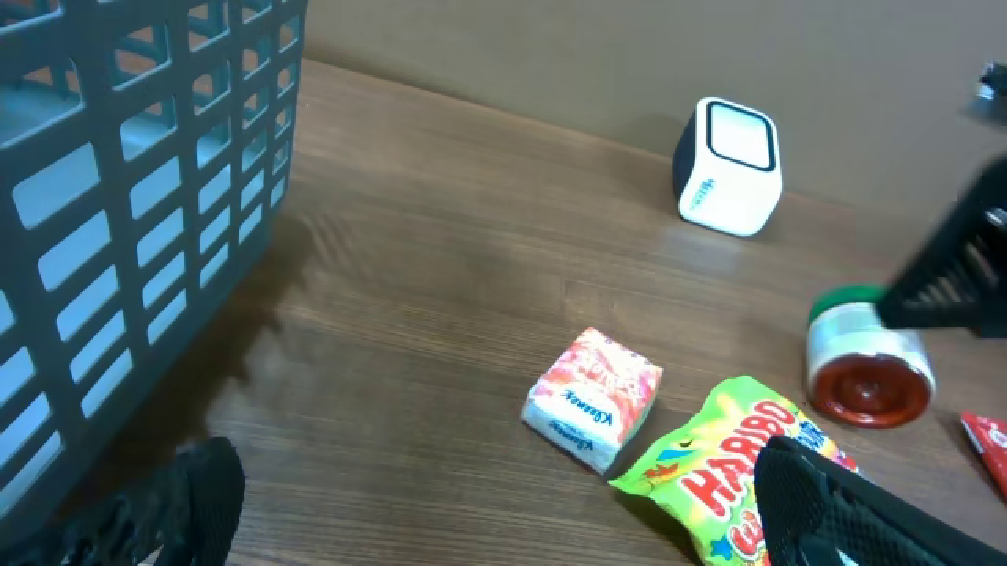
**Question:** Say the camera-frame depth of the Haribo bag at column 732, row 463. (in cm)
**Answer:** 25.9 cm

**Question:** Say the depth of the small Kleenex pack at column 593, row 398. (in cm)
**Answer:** 26.8 cm

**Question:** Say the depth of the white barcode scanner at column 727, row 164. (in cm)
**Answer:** 47.1 cm

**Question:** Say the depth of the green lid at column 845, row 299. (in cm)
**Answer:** 34.6 cm

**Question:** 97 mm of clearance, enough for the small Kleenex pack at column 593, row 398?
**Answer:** Yes

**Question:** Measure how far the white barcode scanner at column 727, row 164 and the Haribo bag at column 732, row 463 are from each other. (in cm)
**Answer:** 30.6 cm

